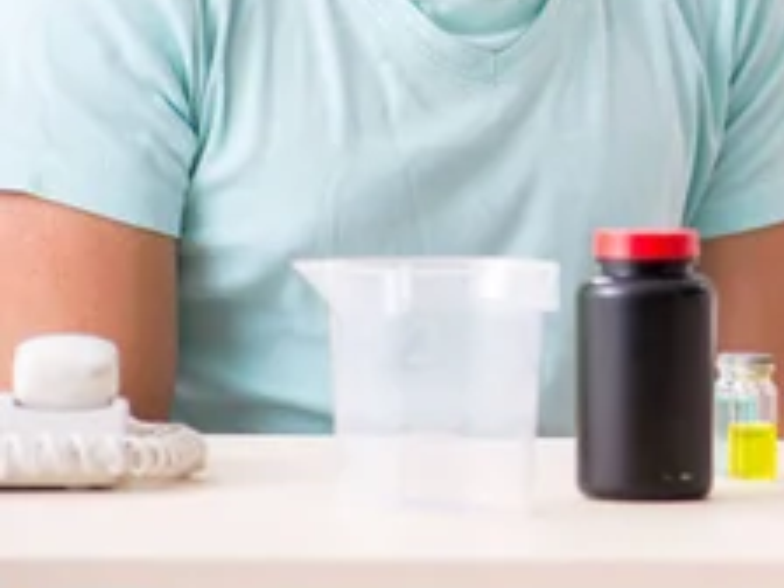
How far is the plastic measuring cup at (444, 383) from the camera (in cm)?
241.5
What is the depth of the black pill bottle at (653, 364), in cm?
242.6
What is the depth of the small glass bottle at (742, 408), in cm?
252.9
